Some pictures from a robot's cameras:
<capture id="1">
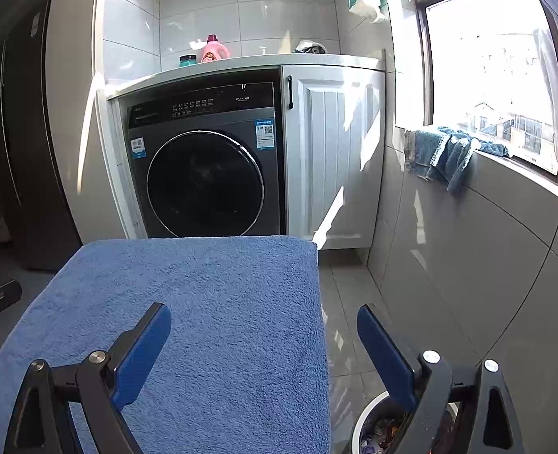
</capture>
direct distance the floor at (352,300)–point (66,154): 141.6 centimetres
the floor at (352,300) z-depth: 98.2 centimetres
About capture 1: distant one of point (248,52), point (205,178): point (248,52)
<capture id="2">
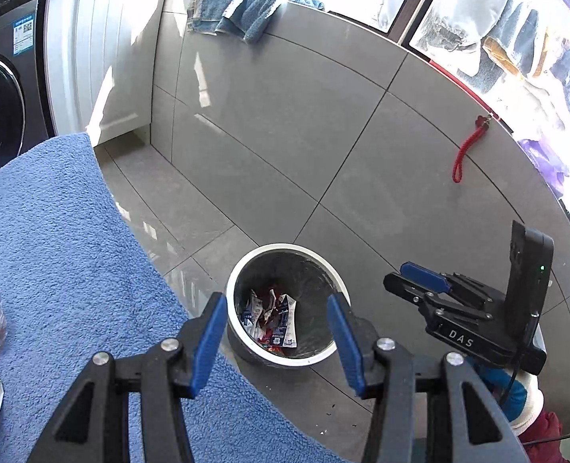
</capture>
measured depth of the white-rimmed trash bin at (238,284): 44.5 centimetres
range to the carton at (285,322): 55.4 centimetres
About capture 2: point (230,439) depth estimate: 12.8 centimetres
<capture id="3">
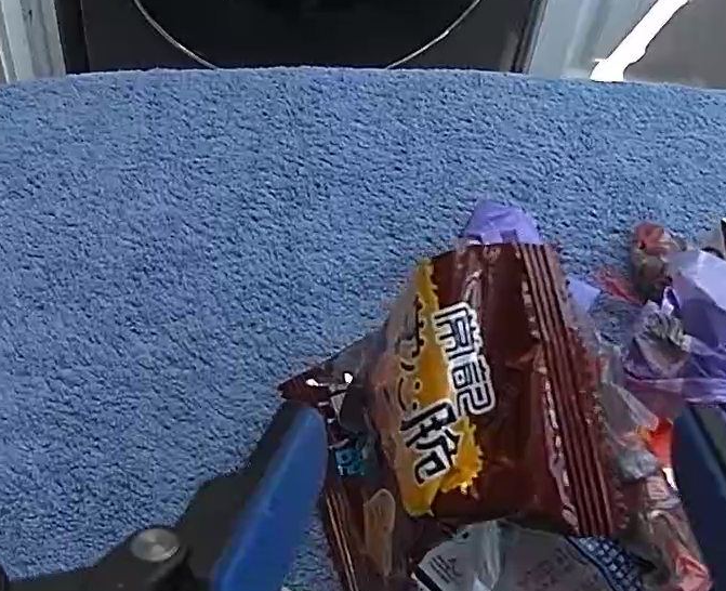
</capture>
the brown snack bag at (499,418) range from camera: 15.1 centimetres
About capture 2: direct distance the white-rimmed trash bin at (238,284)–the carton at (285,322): 18.3 centimetres
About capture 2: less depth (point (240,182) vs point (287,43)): point (287,43)
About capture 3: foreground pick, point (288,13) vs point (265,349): point (265,349)
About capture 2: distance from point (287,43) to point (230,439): 59.2 centimetres
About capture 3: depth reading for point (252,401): 23.9 centimetres
